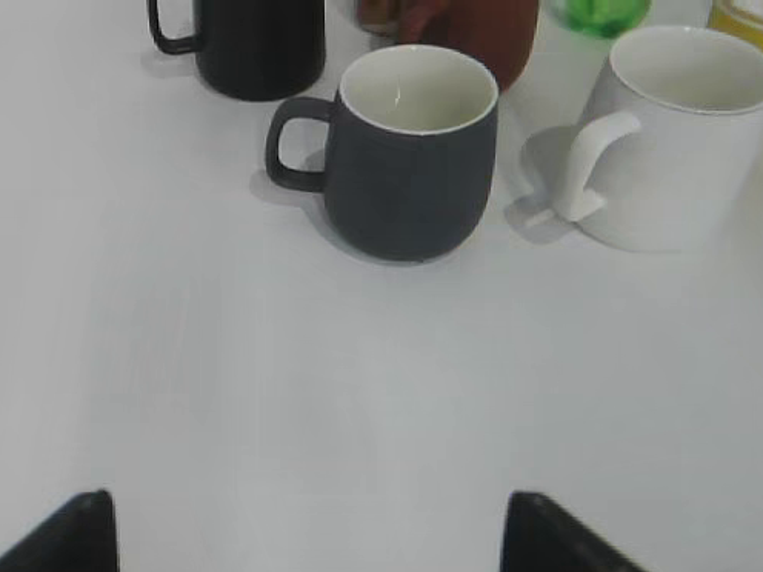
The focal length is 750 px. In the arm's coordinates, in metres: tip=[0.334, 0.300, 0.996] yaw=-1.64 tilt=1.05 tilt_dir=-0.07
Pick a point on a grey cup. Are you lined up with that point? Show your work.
Grey cup: pixel (403, 146)
Spot straight below the gripper: below the picture
Error right in the picture ≈ 0.049 m
Error up in the picture ≈ 0.239 m
Picture right, in the arm's axes = (cos(yaw), sin(yaw)) = (cos(-1.64), sin(-1.64)) = (-0.069, -0.998)
Picture up, in the arm's axes = (-sin(yaw), cos(yaw)) = (0.998, -0.069)
Move = error right · picture right + error up · picture up = 0.049 · (-0.069, -0.998) + 0.239 · (0.998, -0.069) = (0.235, -0.065) m
New position = tip + move = (0.334, 0.300) + (0.235, -0.065) = (0.569, 0.235) m
Length of the move = √(0.235² + (-0.065)²) = 0.244 m
Lined up (within 0.02 m)? 0.244 ≥ 0.02, so no
